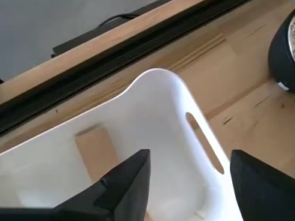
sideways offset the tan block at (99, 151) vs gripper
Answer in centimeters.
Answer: Left by 7.7 cm.
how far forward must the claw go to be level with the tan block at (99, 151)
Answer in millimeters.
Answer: Approximately 103 mm.
